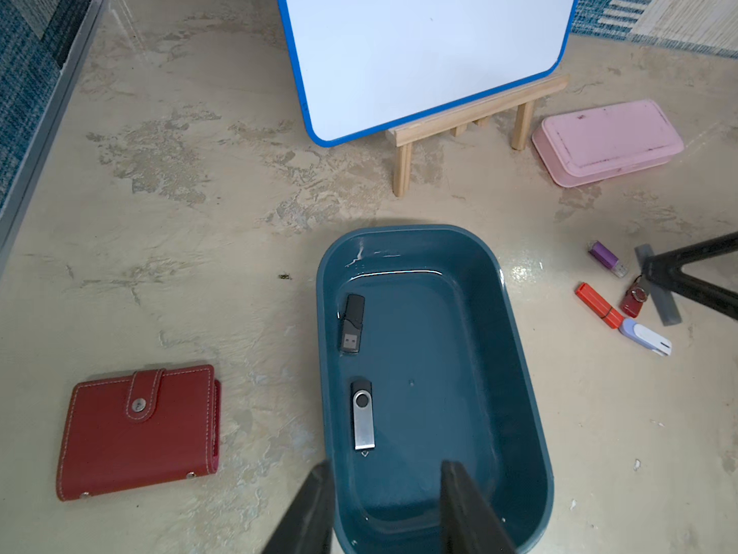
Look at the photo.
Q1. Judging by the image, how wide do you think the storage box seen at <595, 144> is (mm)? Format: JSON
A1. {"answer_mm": 93}

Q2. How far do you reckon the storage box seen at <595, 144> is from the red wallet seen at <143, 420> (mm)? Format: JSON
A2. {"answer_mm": 543}

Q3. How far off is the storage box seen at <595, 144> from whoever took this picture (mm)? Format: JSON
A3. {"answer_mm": 429}

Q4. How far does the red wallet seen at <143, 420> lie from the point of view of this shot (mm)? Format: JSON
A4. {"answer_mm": 262}

